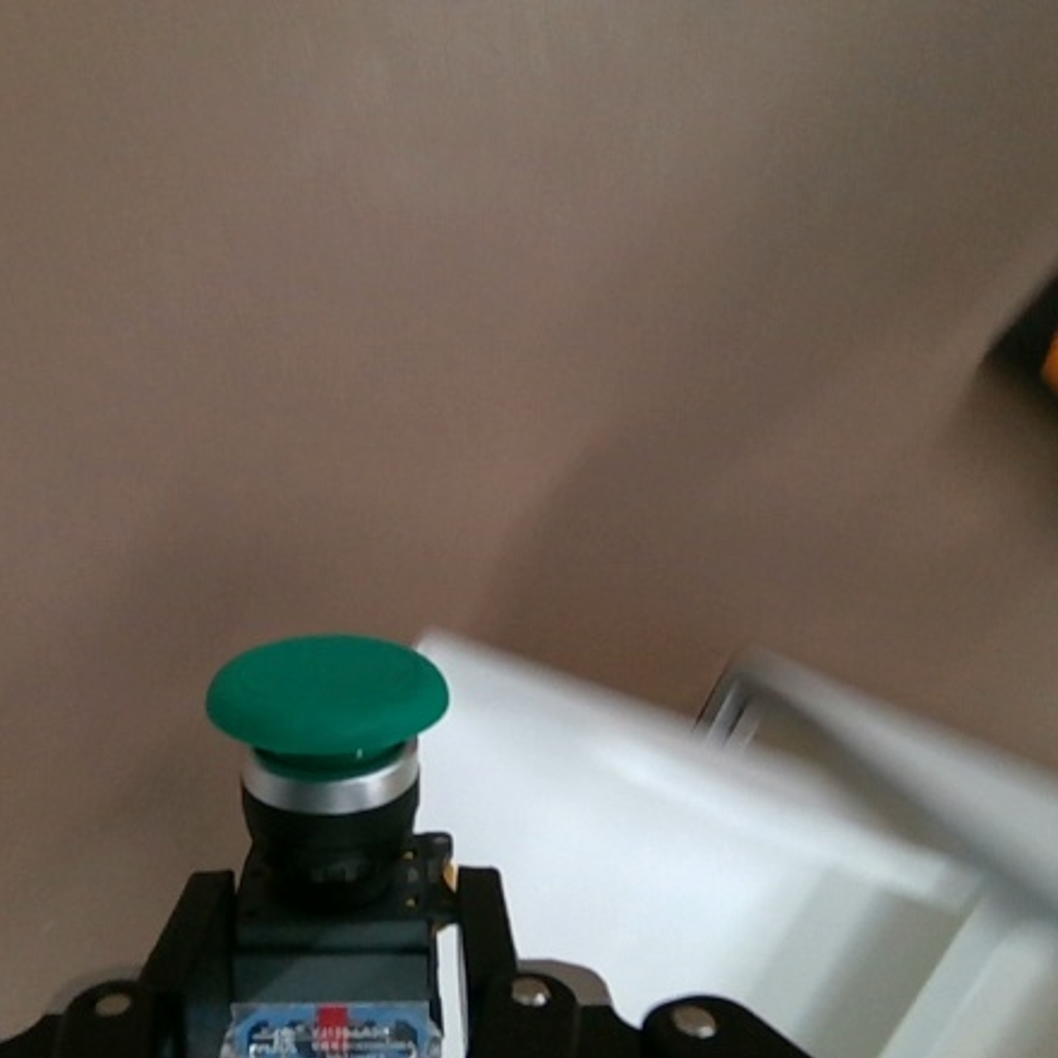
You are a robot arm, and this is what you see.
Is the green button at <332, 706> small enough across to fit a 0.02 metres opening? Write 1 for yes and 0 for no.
0
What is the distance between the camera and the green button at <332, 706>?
approx. 0.139 metres
